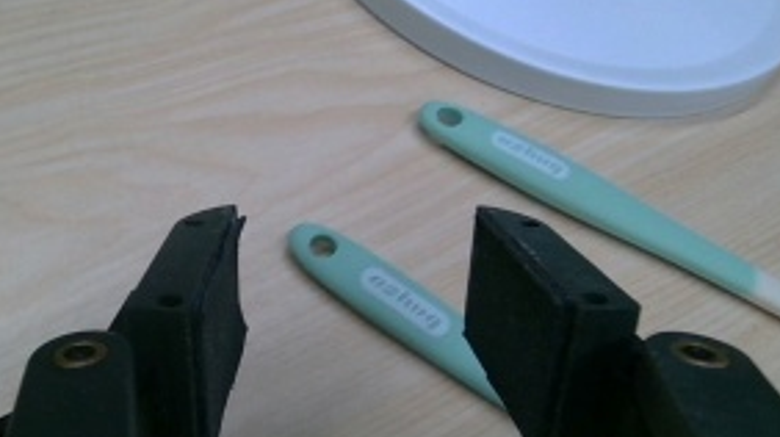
Q: How far away from the viewer does the mint-green plastic utensil handle at (502, 153) sit (mm)? A rough figure will do. Say it as you would aloud.
A: one hundred seventy-five millimetres
Q: wondering how long the mint-green plastic utensil handle at (502, 153) is
Answer in mm. A rough figure will do. Say it as you would aloud.
A: one hundred six millimetres
